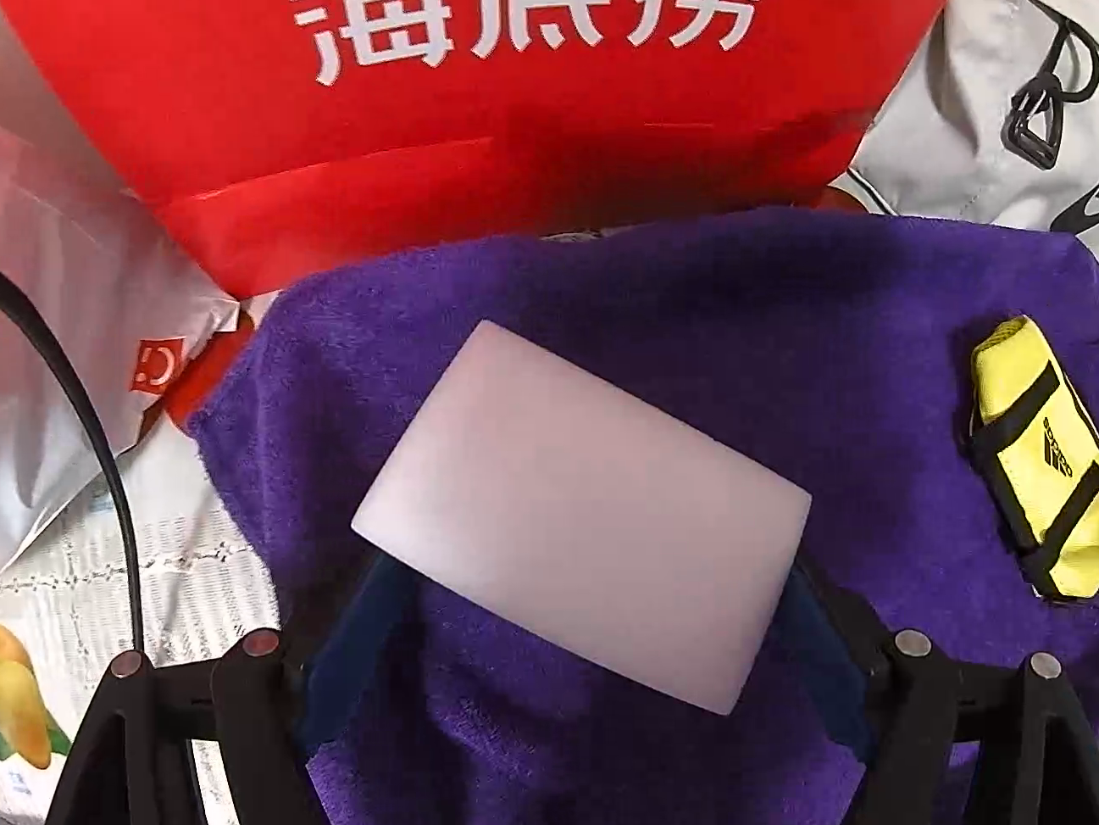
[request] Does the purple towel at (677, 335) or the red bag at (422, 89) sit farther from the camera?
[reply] the purple towel
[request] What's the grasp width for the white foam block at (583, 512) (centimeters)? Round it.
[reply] 5 centimeters
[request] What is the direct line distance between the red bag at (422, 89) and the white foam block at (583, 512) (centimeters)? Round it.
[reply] 9 centimeters
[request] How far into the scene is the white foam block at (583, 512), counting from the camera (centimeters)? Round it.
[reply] 9 centimeters
